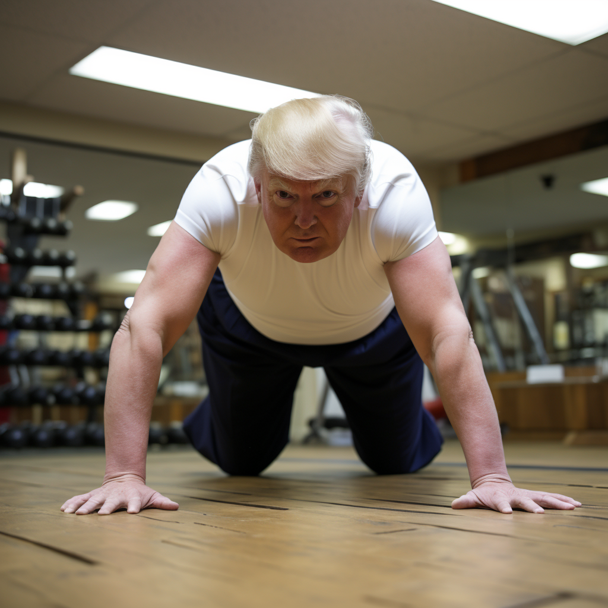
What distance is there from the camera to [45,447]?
3383mm

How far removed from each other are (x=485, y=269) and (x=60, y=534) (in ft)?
13.7

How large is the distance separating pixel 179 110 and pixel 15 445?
195cm

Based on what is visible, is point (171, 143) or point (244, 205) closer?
point (244, 205)

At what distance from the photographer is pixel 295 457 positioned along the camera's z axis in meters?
3.03

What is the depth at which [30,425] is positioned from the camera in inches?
138

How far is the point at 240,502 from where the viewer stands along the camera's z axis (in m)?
1.17

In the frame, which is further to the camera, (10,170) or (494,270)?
(494,270)

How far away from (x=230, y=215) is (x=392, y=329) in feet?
1.79

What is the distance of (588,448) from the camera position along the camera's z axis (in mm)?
3203

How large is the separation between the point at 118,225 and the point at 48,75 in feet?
3.67

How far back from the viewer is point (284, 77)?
3393 mm

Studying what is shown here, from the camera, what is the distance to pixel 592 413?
4.05 metres

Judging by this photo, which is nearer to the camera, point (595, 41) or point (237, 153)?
point (237, 153)

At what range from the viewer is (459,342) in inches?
42.7

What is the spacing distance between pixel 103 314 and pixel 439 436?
2.47m

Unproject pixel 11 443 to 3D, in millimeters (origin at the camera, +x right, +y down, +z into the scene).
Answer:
(-1384, 662, 3221)

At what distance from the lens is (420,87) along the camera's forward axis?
3508mm

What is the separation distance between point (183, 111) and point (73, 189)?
2.46 feet

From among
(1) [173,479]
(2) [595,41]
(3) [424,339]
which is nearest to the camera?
(3) [424,339]

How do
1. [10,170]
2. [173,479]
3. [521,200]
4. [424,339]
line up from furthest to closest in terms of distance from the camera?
[521,200] → [10,170] → [173,479] → [424,339]

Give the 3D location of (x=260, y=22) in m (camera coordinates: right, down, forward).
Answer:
(-0.18, -1.18, 2.86)

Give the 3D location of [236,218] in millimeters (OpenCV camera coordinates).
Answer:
(-118, -151, 1195)
